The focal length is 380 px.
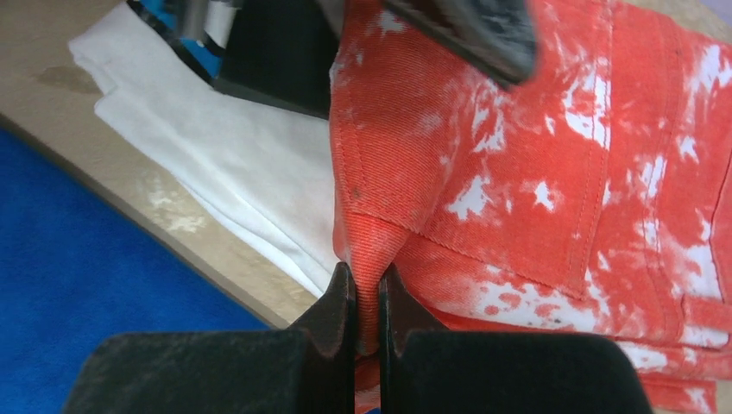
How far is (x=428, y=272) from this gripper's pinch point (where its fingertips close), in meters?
0.038

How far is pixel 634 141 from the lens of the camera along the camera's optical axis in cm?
22.5

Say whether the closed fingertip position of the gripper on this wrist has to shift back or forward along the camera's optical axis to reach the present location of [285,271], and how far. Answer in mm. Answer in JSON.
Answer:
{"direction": "forward", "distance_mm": 45}

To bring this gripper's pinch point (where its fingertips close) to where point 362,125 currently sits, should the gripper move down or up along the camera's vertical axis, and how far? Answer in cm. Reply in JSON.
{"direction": "up", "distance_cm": 5.8}

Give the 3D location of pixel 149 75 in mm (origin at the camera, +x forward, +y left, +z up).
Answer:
(190, 114, 70)

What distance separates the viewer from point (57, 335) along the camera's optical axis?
168 mm

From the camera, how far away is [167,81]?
0.191 m

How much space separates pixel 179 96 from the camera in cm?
19.1

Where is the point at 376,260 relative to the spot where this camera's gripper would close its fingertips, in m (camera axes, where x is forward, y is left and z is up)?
(-0.026, -0.003, 0.010)

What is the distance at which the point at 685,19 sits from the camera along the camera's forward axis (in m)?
0.265

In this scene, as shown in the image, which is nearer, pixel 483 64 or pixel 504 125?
pixel 483 64

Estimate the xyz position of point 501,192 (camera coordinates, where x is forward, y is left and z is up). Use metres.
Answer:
(0.195, -0.067, 0.010)

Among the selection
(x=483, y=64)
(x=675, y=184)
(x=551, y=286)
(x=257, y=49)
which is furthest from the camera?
(x=675, y=184)

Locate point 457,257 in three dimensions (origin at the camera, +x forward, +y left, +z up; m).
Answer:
(0.179, -0.040, -0.022)

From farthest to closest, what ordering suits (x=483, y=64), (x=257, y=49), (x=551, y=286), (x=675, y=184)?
(x=675, y=184)
(x=551, y=286)
(x=257, y=49)
(x=483, y=64)

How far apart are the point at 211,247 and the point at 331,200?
0.067 meters

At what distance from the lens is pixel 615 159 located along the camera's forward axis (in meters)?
0.219

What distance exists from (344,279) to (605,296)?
16.0 cm

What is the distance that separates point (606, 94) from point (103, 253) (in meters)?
0.287

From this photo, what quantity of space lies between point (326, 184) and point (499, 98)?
100 millimetres

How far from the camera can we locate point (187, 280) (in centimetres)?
18.0

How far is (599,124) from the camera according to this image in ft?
0.717

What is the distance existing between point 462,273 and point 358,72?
102 mm

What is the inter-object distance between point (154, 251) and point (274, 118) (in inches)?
3.48

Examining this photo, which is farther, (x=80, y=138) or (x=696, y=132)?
(x=696, y=132)

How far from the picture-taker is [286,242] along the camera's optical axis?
18.7 cm

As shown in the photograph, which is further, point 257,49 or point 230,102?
point 230,102
